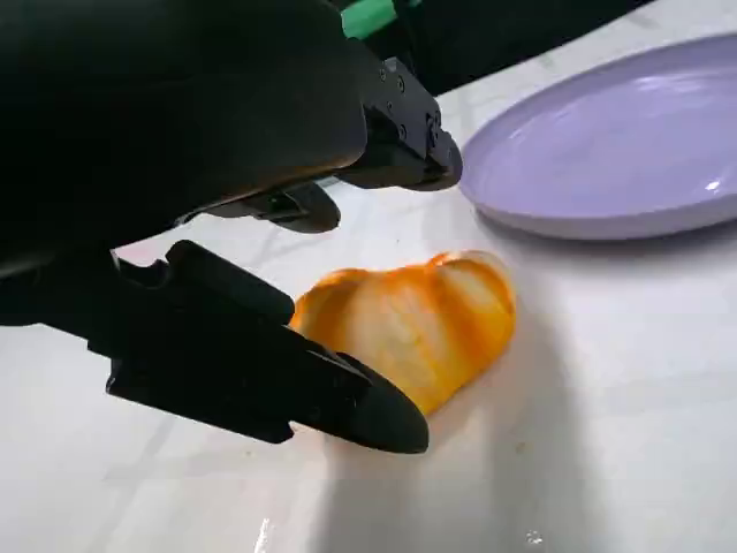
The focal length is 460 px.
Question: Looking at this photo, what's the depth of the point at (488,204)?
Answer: Its depth is about 23.7 cm.

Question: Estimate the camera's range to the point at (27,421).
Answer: It's roughly 33.4 cm from the lens.

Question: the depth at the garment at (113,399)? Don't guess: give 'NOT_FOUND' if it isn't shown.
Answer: NOT_FOUND

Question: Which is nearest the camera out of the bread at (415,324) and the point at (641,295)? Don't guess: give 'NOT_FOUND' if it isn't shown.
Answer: The bread at (415,324), I think.

